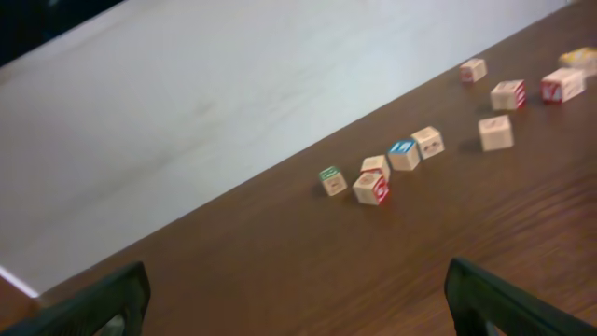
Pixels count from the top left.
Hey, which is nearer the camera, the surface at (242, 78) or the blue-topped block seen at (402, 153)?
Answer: the blue-topped block seen at (402, 153)
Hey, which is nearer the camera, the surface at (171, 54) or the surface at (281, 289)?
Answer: the surface at (281, 289)
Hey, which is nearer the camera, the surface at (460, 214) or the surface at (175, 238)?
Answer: the surface at (460, 214)
